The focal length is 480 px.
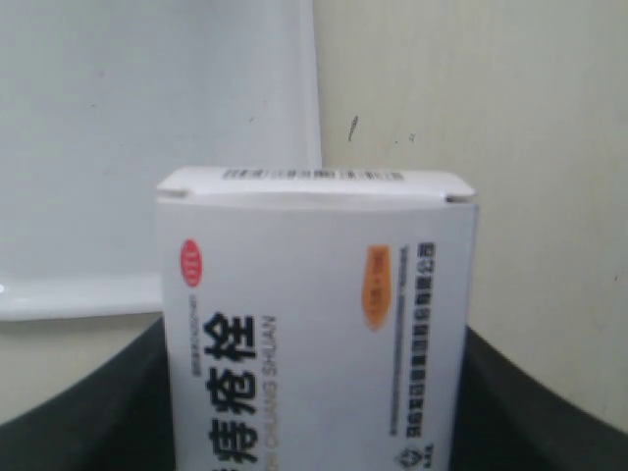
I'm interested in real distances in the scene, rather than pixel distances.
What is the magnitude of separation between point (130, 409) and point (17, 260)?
22.5 cm

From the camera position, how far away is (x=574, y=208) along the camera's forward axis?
0.26 meters

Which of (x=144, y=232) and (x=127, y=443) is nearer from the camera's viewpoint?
(x=127, y=443)

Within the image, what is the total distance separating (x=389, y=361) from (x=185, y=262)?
1.70 inches

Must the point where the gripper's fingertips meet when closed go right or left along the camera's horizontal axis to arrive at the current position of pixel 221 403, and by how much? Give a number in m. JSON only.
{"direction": "left", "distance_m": 0.020}

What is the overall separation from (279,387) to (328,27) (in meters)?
0.21

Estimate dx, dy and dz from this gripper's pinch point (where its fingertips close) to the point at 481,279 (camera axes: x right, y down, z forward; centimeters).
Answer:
(9.1, 0.4, 14.6)

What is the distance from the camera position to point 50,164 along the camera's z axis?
25.7 centimetres

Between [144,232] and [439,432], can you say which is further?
[144,232]

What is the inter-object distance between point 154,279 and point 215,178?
184 mm

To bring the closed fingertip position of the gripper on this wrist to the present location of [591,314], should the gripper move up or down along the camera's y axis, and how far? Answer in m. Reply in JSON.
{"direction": "down", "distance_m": 0.023}

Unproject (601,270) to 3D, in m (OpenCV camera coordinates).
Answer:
(0.157, 0.031, 0.266)

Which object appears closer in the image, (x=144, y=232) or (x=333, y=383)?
(x=333, y=383)

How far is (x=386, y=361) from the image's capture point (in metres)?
0.09

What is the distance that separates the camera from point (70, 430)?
6.6 cm

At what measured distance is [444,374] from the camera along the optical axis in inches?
3.75

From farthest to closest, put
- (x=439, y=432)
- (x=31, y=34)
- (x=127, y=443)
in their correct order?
1. (x=31, y=34)
2. (x=439, y=432)
3. (x=127, y=443)

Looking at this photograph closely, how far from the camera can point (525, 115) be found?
0.26 m

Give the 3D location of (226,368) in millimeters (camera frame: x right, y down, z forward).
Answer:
(-17, 30, 94)

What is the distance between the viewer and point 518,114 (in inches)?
10.16

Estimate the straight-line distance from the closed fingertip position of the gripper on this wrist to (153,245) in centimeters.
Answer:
16.7

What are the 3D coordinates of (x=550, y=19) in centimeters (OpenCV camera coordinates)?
(12.4, -10.1, 25.4)

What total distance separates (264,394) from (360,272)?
0.03m

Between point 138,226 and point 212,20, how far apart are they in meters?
0.12

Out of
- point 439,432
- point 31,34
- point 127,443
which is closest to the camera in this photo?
point 127,443

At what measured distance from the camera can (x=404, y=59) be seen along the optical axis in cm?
25.5

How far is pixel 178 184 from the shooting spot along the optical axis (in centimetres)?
9.0
